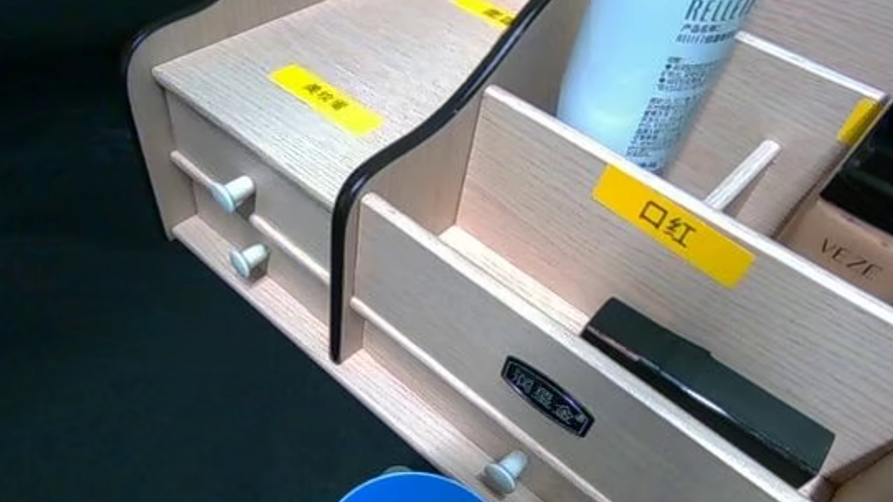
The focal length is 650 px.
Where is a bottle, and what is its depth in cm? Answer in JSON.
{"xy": [669, 9], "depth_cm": 17.0}
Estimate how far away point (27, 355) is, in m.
0.261
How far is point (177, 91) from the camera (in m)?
0.238
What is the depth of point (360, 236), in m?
0.209
